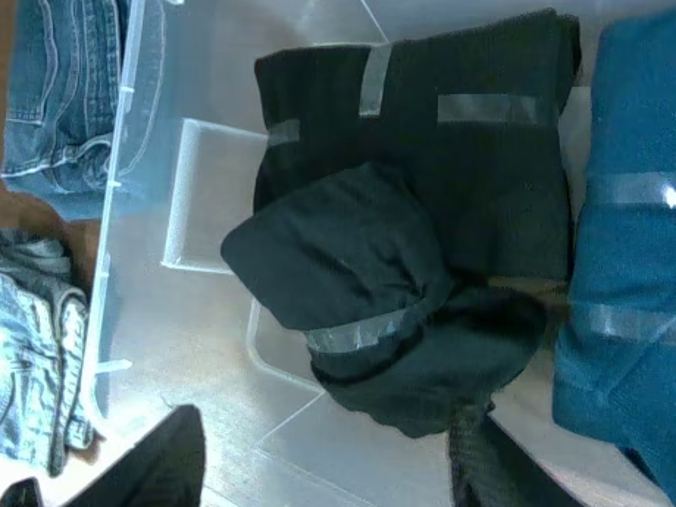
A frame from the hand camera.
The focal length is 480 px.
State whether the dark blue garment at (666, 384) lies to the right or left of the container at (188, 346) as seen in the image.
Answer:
right
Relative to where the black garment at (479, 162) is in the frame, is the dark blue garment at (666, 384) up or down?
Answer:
down
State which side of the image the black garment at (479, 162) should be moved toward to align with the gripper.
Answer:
left
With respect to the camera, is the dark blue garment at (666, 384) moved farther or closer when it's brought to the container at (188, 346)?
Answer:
farther
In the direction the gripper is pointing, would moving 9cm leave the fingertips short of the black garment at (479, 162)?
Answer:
yes
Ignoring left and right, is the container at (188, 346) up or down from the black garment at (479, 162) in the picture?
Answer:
down
